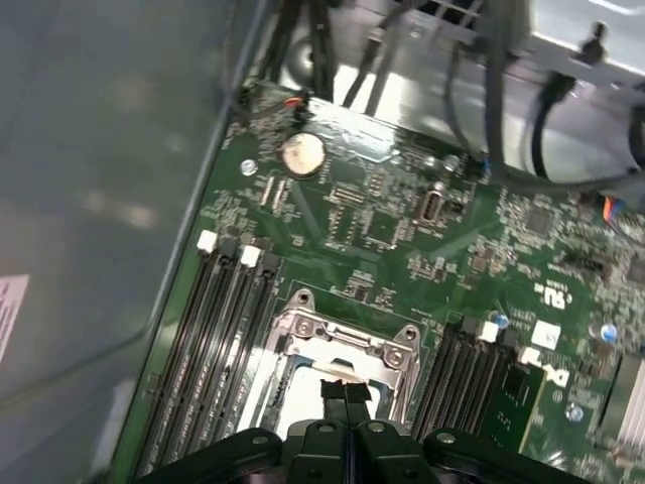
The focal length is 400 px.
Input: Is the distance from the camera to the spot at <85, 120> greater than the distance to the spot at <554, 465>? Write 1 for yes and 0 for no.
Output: 0
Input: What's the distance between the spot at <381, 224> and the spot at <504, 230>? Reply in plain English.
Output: Around 63 millimetres, point to point.
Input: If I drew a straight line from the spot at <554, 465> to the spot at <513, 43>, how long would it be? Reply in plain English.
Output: About 200 millimetres, straight-line.
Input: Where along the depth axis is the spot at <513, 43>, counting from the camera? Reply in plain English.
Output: The camera is 127 millimetres from the spot at <513, 43>.
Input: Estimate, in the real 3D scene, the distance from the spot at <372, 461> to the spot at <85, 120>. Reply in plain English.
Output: Best guess: 106 millimetres.
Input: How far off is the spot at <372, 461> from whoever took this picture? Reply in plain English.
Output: The depth is 96 millimetres.
